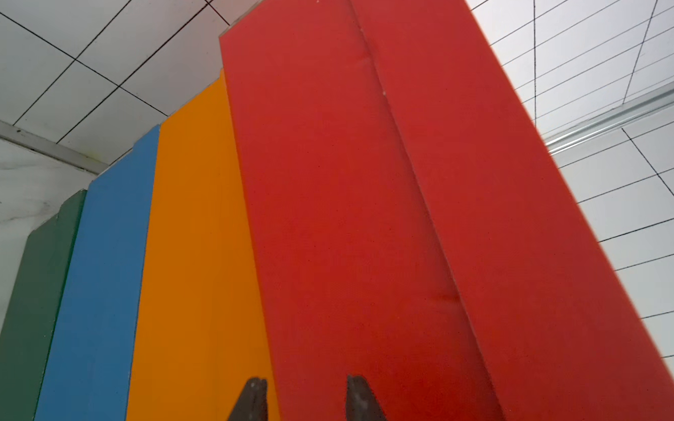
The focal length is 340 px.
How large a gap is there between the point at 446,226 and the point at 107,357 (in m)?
0.234

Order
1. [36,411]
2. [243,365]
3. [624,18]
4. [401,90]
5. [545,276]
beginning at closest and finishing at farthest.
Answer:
[545,276]
[401,90]
[243,365]
[36,411]
[624,18]

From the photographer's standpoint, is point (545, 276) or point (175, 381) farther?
point (175, 381)

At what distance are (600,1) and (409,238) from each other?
586mm

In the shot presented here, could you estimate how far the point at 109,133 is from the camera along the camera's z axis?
1.491 ft

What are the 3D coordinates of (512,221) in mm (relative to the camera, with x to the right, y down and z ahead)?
(48, 3, 103)

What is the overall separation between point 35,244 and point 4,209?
0.190 feet

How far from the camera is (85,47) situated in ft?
1.131

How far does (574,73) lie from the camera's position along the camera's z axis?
63.5 cm

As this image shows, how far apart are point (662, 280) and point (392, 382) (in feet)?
2.528

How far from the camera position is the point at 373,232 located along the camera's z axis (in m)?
0.125

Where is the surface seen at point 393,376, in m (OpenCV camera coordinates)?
(0.017, 0.049, 0.112)

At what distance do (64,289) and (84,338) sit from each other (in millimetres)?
74

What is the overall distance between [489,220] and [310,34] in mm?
115

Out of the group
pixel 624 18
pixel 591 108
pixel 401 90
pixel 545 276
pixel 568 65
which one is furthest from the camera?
pixel 591 108

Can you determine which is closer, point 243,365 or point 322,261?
point 322,261

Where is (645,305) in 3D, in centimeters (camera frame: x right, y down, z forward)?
(52.0, 15.1, 66.3)

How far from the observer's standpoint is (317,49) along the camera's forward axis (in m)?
0.157

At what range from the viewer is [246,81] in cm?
17.6

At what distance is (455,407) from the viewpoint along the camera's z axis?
0.103 meters

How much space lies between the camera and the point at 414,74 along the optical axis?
12.8 cm

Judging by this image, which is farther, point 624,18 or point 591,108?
point 591,108

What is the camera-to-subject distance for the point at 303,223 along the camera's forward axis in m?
0.139
